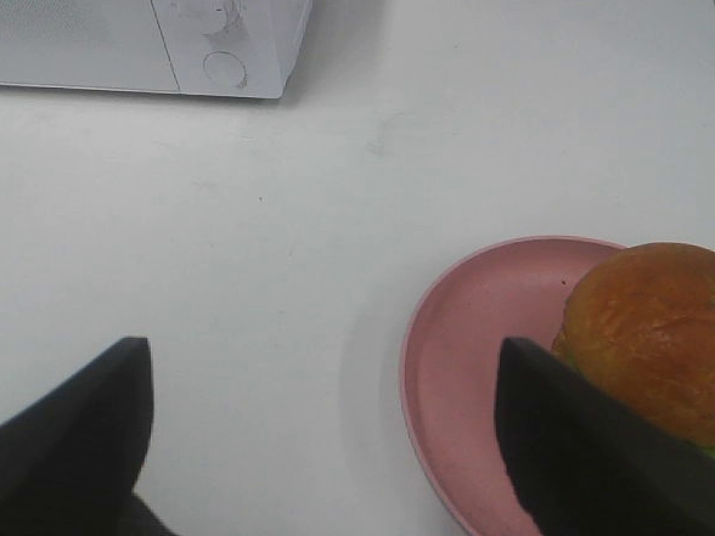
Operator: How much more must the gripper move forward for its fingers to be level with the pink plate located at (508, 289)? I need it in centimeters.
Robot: 24.4
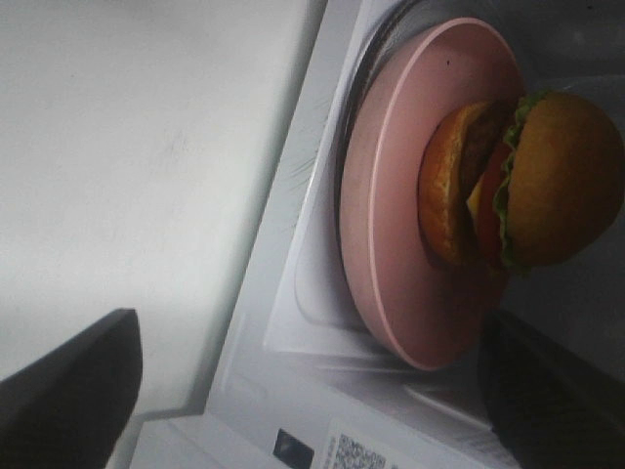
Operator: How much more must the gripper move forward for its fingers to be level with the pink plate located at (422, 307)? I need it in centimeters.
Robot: 17.3
